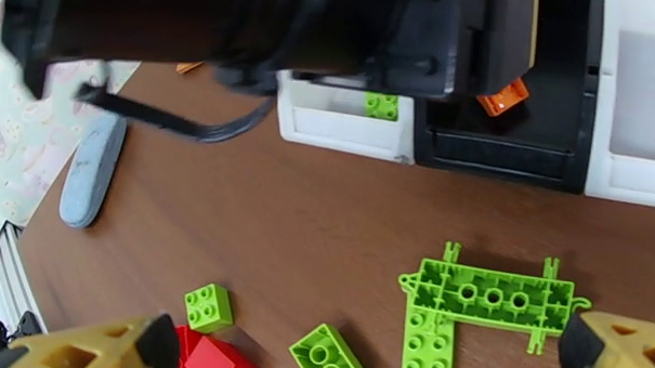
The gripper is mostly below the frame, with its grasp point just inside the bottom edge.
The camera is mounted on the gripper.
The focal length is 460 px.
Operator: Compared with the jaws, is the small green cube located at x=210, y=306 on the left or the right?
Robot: left
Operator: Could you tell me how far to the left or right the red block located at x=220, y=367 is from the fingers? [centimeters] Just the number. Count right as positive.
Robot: -11.4
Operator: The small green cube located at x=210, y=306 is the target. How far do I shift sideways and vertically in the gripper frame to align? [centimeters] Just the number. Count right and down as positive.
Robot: (-13.2, 18.1)
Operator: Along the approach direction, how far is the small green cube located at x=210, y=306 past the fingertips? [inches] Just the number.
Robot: 5.9
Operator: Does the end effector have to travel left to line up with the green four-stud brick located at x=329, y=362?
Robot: yes
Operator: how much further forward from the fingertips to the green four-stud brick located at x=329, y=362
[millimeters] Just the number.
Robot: 104
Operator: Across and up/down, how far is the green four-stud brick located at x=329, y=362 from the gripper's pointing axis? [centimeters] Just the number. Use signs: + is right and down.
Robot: (-3.5, 17.4)
